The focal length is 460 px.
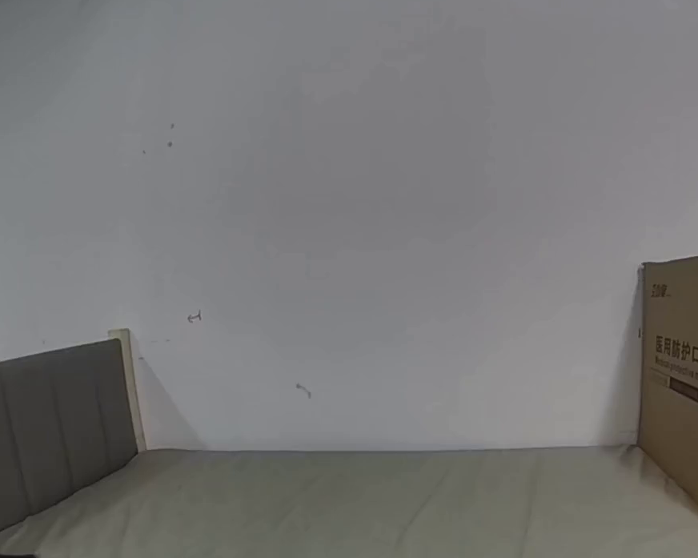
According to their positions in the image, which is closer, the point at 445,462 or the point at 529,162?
the point at 445,462

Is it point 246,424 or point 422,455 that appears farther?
point 246,424

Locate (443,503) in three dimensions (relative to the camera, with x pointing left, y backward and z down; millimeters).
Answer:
(-170, -779, 425)

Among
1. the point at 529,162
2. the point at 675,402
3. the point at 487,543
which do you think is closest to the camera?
the point at 487,543

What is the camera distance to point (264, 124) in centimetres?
129.1

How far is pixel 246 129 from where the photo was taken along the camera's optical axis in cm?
130.5

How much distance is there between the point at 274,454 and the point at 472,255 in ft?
2.446

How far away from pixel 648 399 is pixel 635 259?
0.369m

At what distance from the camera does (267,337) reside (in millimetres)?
1262

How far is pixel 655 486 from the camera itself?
2.324ft

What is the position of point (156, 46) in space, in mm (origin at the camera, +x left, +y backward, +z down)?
(692, -1420, -826)

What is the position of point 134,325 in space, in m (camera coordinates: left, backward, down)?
(0.691, -1.380, 0.112)

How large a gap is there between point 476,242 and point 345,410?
56.1 cm

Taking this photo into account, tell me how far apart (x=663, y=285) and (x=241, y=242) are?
110.5cm

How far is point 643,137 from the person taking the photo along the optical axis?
1.027 metres

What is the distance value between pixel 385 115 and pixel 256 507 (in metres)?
1.002

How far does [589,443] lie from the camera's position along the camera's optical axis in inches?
40.57

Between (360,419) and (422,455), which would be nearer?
(422,455)

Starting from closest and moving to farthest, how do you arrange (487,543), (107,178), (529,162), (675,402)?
(487,543) → (675,402) → (529,162) → (107,178)

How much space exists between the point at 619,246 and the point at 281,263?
2.938 feet

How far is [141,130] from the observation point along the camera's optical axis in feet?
4.616

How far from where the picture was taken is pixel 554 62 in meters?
1.096

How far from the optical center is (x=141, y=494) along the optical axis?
0.945m
